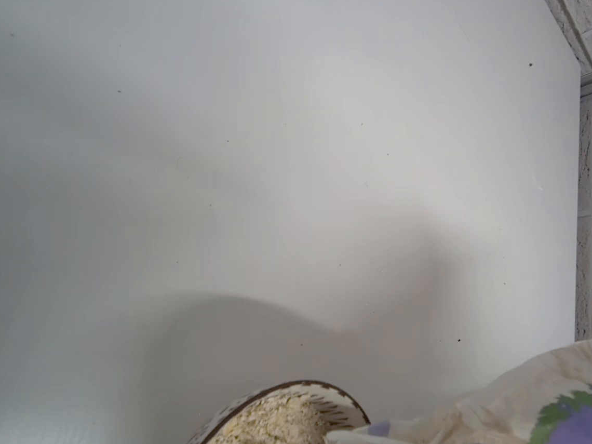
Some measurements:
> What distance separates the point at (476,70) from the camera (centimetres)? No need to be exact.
37 cm
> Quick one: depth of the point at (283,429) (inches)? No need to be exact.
6 in
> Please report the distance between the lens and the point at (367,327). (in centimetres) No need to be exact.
24 cm
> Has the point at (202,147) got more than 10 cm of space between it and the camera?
yes
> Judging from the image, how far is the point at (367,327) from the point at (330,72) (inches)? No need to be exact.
7 in
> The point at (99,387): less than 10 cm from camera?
no
